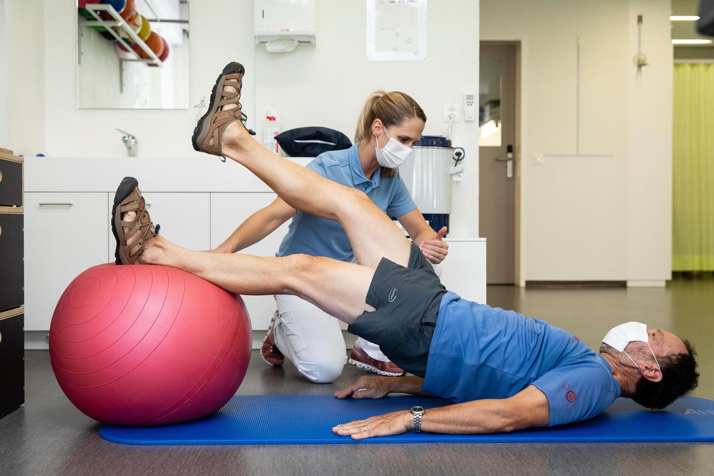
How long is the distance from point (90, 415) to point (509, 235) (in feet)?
17.2

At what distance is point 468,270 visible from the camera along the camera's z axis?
3.07 metres

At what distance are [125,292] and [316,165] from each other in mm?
1057

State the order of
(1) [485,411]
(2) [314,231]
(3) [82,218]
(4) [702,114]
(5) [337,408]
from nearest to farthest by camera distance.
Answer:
(1) [485,411] < (5) [337,408] < (2) [314,231] < (3) [82,218] < (4) [702,114]

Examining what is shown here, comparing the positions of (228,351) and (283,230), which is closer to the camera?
(228,351)

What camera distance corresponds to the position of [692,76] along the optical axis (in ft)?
23.8

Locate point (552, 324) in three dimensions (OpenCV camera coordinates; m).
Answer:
(1.22, 0.54, 3.70)

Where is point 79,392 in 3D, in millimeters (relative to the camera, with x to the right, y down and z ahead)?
(-747, 416, 1602)

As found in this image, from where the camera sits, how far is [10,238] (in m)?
1.94

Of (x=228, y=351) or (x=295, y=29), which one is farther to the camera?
(x=295, y=29)

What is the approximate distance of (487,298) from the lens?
5059 mm

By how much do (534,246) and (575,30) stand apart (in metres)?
2.24

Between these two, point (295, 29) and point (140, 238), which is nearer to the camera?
point (140, 238)

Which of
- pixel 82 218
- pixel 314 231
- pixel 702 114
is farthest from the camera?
pixel 702 114

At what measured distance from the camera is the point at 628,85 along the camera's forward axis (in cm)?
604

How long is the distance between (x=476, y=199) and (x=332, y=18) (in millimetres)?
1413

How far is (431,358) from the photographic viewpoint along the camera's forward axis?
5.34ft

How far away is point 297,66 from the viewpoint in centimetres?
365

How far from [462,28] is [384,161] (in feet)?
5.59

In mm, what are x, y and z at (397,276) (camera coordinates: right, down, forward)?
(113, 109, 1675)

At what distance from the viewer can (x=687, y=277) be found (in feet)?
24.0

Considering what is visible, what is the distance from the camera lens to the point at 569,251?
20.2 ft

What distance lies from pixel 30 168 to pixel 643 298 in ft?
15.3
